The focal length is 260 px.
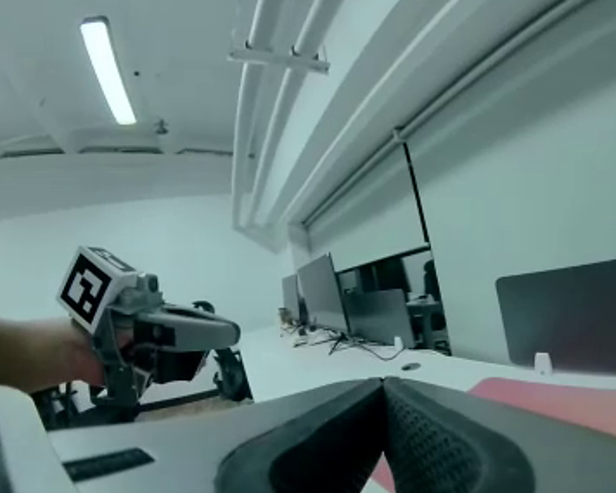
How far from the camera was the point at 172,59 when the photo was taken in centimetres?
221.7

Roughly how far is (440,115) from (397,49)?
35.4 cm

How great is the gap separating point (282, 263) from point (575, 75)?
3.103 m

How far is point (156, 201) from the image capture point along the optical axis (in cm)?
328.4

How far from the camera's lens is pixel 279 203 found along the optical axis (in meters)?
2.756

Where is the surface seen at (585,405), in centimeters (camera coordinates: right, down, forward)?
(47.2, 29.9, 24.9)

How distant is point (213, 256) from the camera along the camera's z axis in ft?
10.919

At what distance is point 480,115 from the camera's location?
775 mm

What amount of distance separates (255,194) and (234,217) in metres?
0.702

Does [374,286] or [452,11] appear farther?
[374,286]

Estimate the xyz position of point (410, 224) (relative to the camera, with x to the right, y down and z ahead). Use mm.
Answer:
(522, -119, 1261)

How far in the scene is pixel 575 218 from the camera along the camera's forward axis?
0.495 metres

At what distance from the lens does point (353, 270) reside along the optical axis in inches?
77.59

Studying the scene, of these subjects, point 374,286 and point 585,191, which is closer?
point 585,191

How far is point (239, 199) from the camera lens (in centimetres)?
262.8

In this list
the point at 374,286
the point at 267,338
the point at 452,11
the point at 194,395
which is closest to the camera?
the point at 452,11

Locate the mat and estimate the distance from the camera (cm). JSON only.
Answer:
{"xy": [606, 410], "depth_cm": 20.6}

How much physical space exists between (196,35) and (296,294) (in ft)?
8.011
